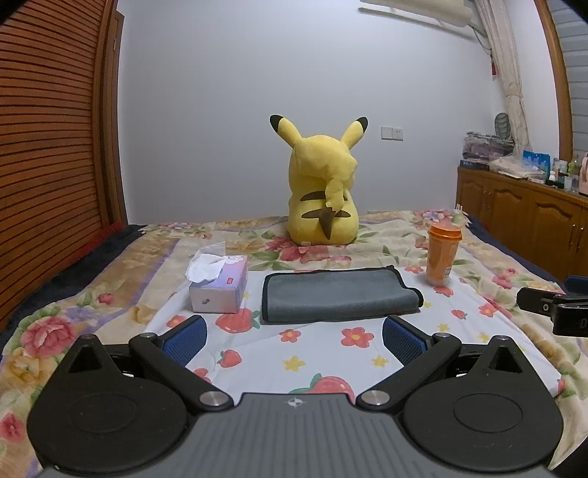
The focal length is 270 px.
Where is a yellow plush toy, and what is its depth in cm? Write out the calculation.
Pixel: (322, 188)
Edges: (315, 245), (318, 135)
Apparent span = √((318 − 315)² + (245 − 135)²) = 110 px
Actual span ≈ 35.4 cm
Distance = focal length × actual span ÷ apparent span = 270 × 35.4 ÷ 110 = 86.9 cm
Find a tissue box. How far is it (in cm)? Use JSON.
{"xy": [219, 285], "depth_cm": 47.6}
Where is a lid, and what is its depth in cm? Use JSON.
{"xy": [445, 231], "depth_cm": 53.0}
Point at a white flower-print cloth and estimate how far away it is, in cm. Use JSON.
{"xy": [331, 353], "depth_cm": 38.8}
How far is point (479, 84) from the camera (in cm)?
152.8
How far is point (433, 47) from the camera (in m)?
1.448
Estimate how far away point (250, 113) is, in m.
1.612
